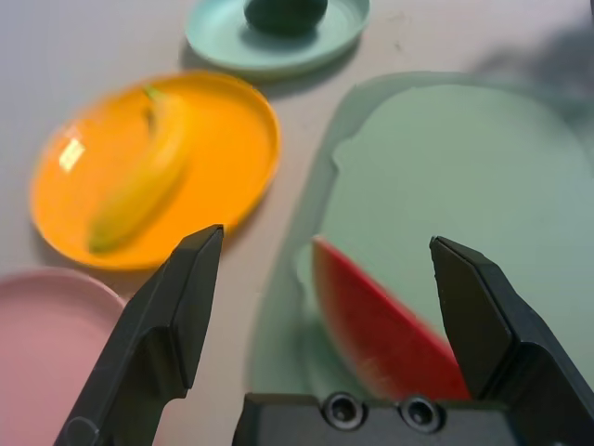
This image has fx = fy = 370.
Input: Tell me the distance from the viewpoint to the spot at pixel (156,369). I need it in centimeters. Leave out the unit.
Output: 8.3
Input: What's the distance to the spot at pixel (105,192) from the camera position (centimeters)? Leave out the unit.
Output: 30.3
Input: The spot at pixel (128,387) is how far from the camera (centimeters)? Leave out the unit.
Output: 7.0
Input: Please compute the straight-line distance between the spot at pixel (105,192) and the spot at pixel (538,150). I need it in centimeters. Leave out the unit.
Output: 34.4
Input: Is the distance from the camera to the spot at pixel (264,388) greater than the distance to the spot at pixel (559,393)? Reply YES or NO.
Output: YES
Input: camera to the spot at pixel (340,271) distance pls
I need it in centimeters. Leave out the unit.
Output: 17.9
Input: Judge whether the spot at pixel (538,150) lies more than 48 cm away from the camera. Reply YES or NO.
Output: NO
